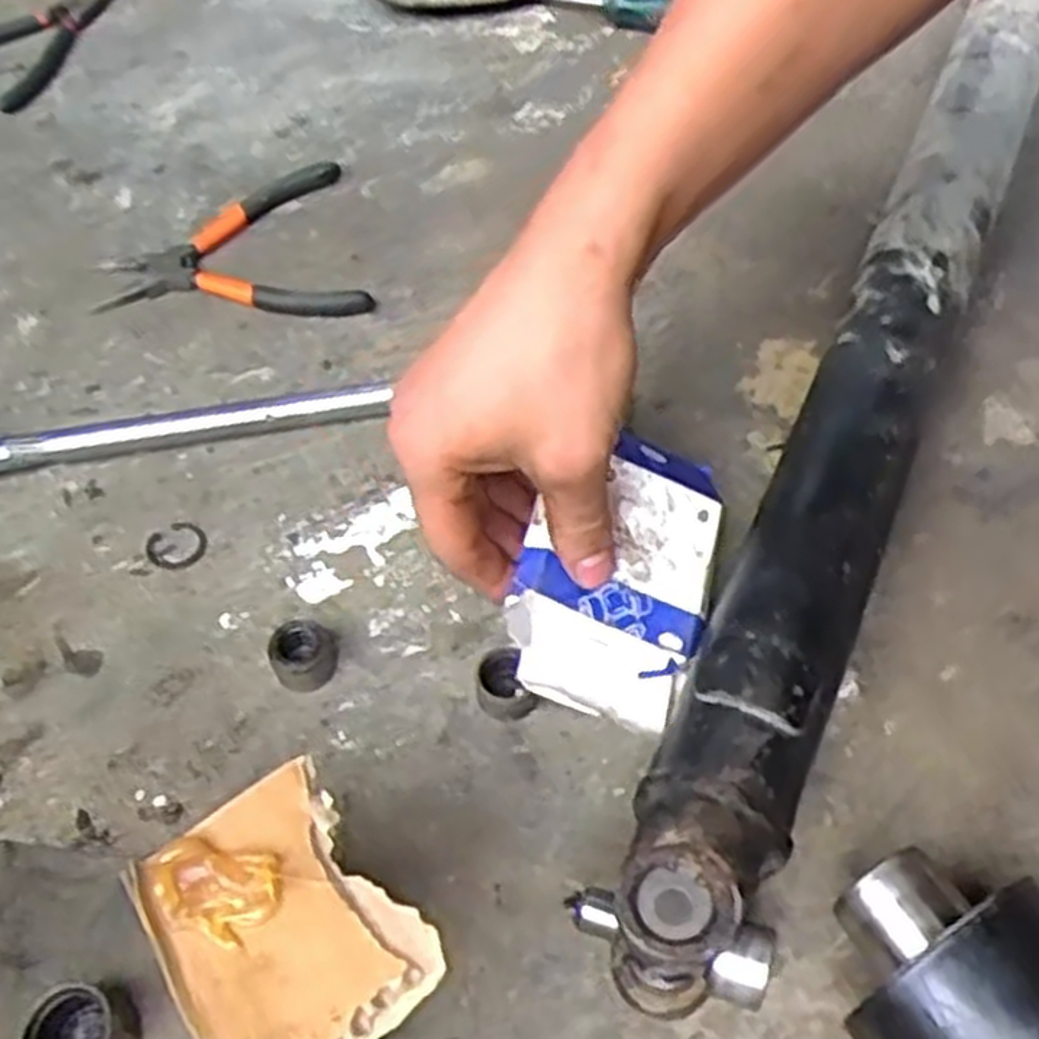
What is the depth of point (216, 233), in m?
0.60
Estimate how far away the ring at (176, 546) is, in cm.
49.1
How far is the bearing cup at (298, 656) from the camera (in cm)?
44.3
